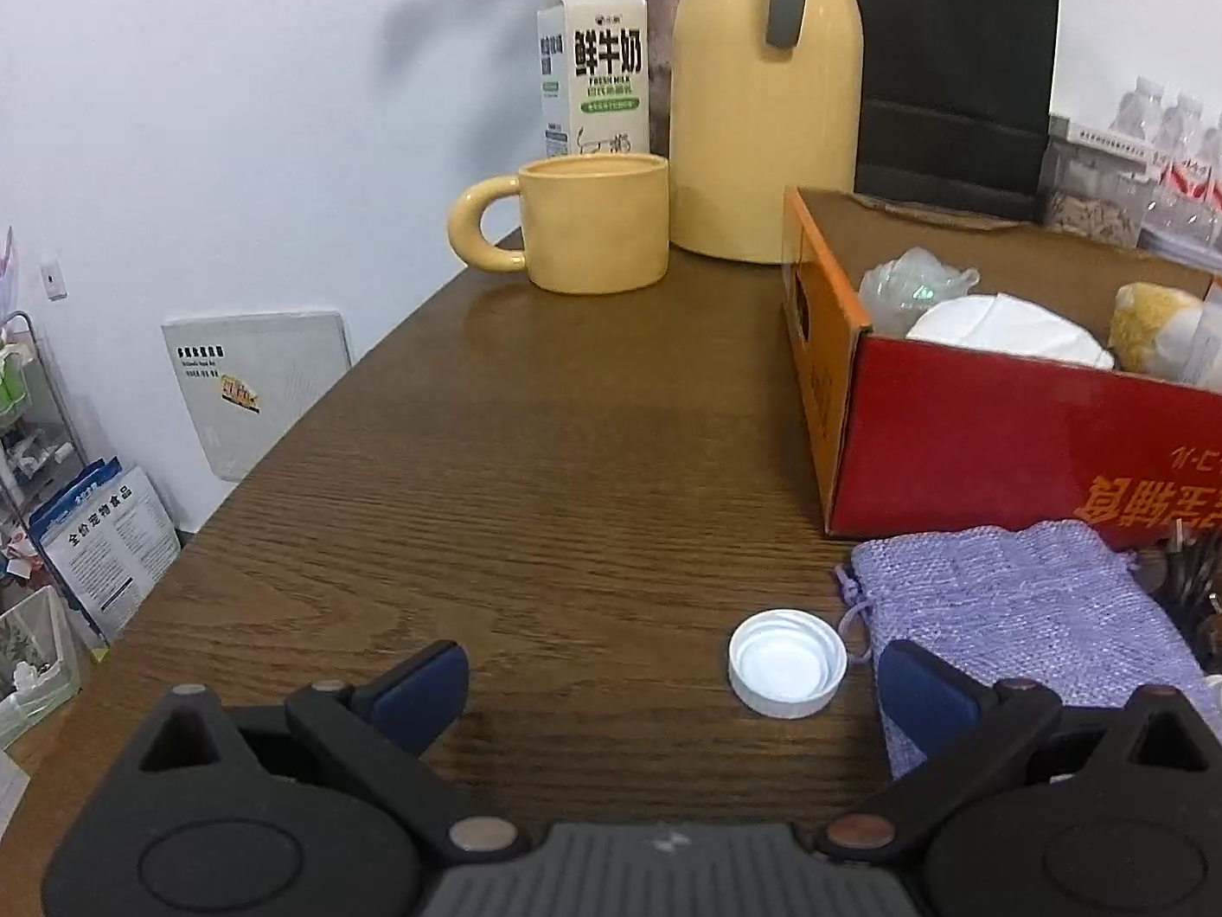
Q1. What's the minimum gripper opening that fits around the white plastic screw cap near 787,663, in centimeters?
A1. 3.1 centimeters.

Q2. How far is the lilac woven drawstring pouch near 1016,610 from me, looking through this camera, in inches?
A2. 6.4 inches.

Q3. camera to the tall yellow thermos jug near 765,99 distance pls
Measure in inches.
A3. 14.3 inches.

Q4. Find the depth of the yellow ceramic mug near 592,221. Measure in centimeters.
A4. 35.6 centimeters.

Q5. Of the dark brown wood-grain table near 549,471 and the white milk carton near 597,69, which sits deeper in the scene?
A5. The white milk carton.

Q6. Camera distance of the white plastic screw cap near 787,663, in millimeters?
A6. 160 millimeters.

